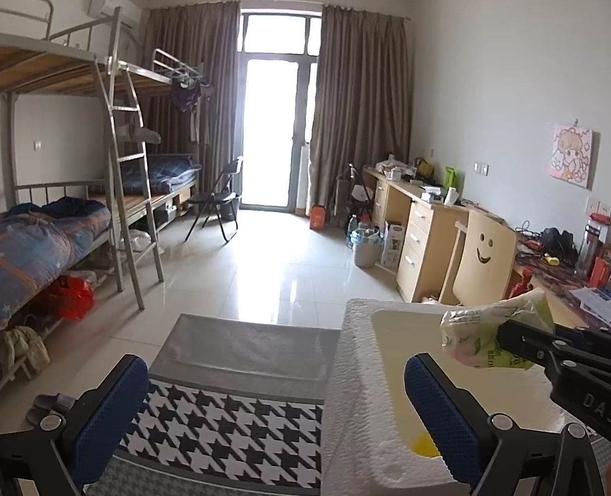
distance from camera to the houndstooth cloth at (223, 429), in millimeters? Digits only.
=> 287
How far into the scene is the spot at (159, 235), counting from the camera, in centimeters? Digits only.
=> 280.4
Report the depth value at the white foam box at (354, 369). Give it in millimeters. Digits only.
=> 199
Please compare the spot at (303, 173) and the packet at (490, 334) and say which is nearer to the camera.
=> packet at (490, 334)
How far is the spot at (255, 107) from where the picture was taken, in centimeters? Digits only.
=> 348.1
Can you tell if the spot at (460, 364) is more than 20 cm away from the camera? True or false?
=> True.
